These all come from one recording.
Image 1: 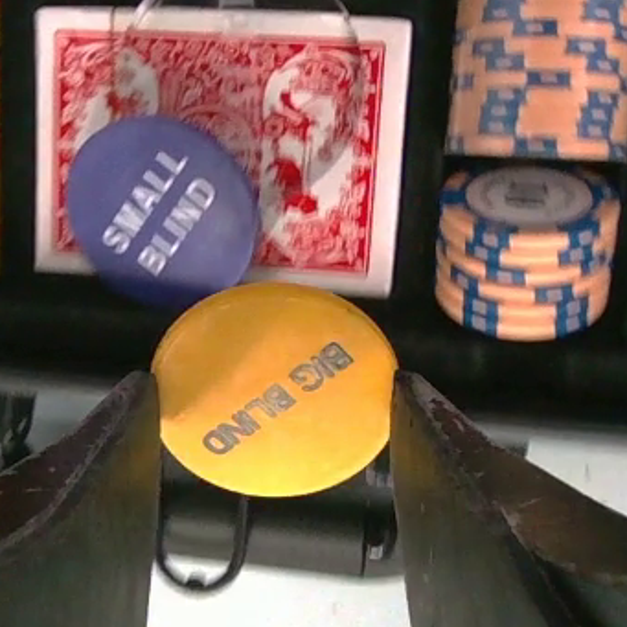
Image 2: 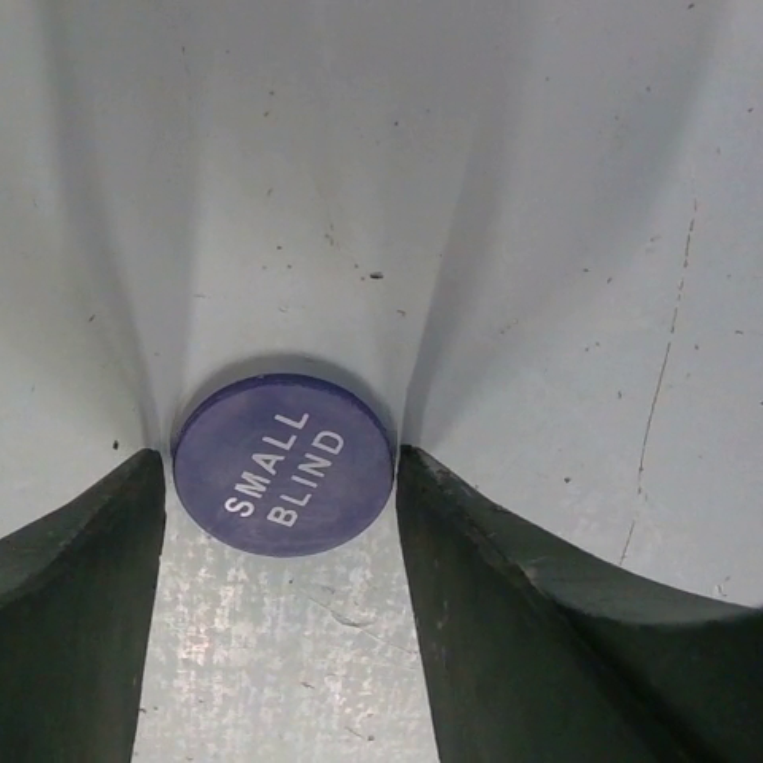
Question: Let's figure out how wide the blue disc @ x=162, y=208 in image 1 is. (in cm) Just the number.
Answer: 4.6

